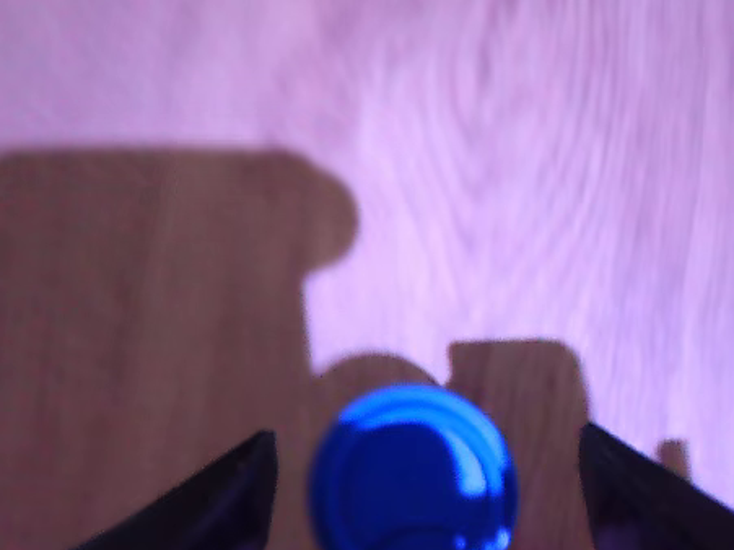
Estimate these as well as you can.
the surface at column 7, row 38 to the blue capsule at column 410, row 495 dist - 0.150m
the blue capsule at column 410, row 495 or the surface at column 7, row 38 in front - the blue capsule at column 410, row 495
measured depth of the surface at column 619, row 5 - 0.189m
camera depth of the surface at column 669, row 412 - 0.167m
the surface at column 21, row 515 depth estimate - 0.164m
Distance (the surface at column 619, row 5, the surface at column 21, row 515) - 0.188m
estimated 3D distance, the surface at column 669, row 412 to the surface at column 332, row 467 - 0.086m
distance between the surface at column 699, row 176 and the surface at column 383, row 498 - 0.114m
